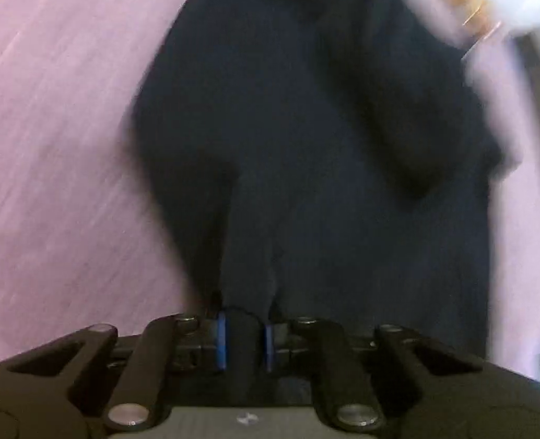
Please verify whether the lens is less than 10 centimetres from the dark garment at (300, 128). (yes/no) No.
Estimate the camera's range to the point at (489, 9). 82.9 centimetres.
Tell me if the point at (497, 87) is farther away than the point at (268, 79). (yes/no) Yes.
